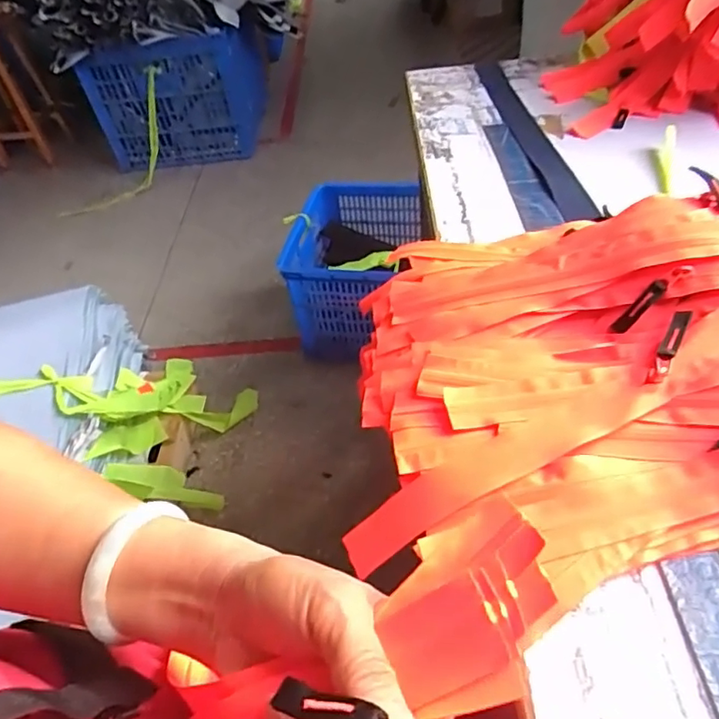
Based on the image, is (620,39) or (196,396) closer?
(620,39)

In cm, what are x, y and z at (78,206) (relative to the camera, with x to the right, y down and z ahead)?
(-111.3, -60.5, 221.1)

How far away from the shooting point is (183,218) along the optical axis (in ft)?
7.284

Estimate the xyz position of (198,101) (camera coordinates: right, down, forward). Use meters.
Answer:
(-0.636, -1.020, 2.214)

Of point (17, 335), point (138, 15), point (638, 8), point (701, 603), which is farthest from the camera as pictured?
point (138, 15)

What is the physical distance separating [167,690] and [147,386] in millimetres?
1068

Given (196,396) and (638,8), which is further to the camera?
(196,396)

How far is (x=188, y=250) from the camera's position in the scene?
2.227 metres

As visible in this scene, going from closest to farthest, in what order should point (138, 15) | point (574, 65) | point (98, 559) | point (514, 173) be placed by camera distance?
point (98, 559), point (514, 173), point (574, 65), point (138, 15)

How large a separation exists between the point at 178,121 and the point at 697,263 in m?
2.281

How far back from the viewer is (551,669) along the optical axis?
295mm

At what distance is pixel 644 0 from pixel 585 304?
1.999ft

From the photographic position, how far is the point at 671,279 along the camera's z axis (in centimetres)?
39.9

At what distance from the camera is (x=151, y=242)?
2.230 metres

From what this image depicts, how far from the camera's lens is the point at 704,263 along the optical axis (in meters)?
0.394

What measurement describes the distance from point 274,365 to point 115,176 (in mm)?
1499

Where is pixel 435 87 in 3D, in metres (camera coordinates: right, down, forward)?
(0.119, -0.428, 0.878)

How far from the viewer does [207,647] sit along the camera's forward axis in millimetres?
259

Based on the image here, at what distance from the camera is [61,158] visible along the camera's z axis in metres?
2.496

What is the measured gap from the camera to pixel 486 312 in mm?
441

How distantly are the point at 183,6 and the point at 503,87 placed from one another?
5.180ft

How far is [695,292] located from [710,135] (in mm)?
450

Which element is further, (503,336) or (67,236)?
(67,236)
